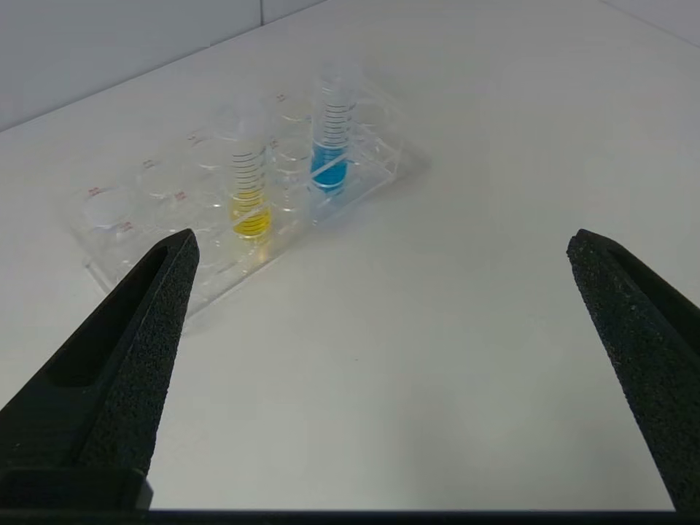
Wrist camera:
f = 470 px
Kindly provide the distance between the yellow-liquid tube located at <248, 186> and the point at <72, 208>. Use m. approx. 0.168 metres
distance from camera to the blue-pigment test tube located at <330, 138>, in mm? approx. 321 millimetres
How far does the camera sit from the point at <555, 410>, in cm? approx. 31.5 centimetres
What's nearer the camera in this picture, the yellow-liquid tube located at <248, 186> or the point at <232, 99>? the yellow-liquid tube located at <248, 186>
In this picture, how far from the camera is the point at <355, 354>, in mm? approx. 323 millimetres
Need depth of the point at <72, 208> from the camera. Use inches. approx. 14.5 inches
